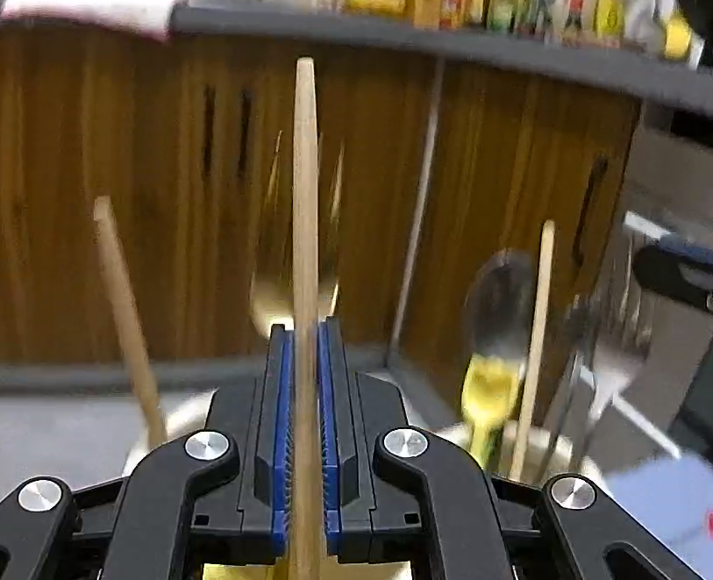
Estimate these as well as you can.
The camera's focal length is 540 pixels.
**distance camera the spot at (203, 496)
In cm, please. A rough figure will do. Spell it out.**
seven centimetres

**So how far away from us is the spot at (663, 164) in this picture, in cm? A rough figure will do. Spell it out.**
fifty-six centimetres

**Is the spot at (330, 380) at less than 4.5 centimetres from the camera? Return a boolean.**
false

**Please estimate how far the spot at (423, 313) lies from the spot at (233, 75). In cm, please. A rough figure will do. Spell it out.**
sixty-one centimetres

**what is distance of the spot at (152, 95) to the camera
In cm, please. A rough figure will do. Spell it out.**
eighty centimetres

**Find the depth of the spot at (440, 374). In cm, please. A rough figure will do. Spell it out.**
one hundred eight centimetres

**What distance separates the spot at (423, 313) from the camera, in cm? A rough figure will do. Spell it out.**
one hundred fourteen centimetres

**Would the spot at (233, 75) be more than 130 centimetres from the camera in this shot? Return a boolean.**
false

